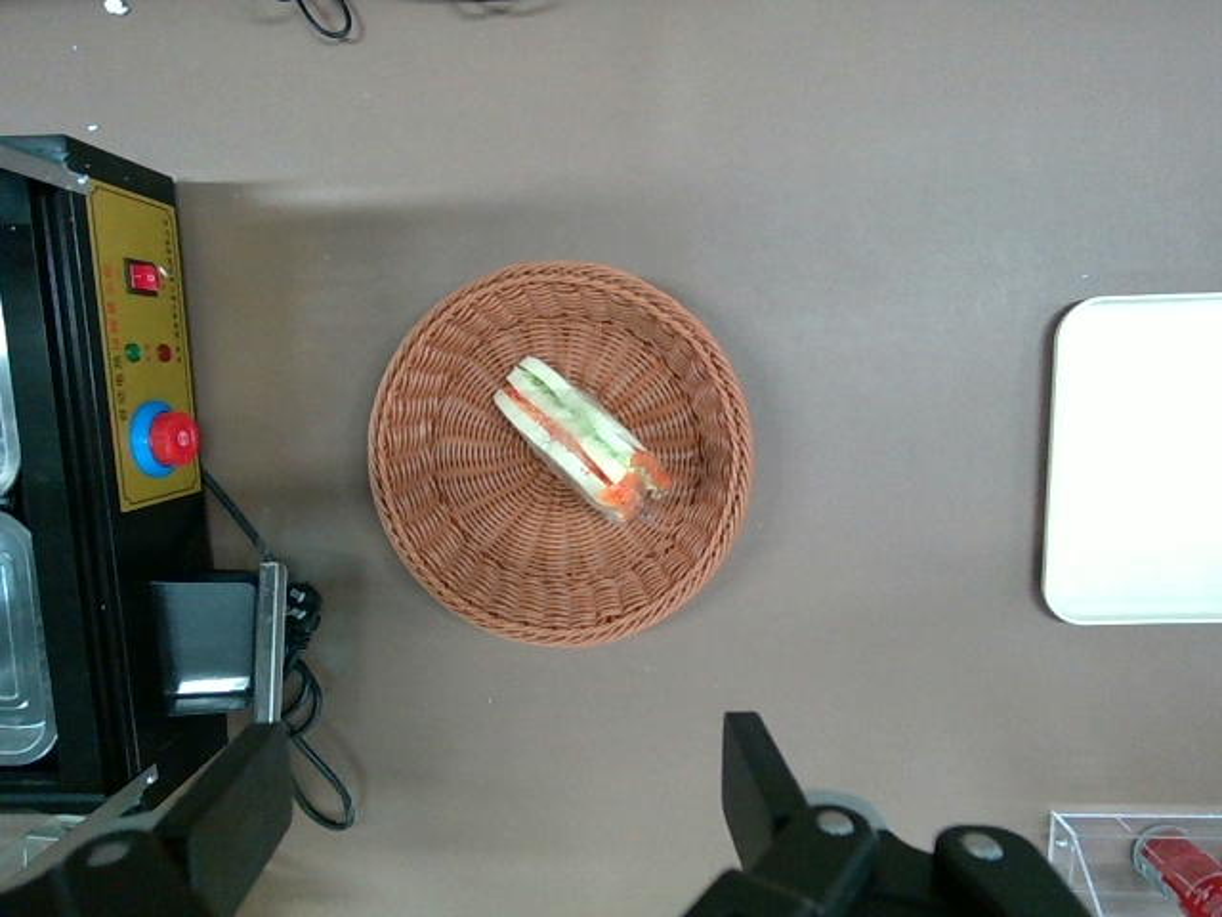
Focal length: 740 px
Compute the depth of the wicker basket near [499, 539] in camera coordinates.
Approx. 24.2 inches
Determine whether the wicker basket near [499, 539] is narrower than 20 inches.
Yes
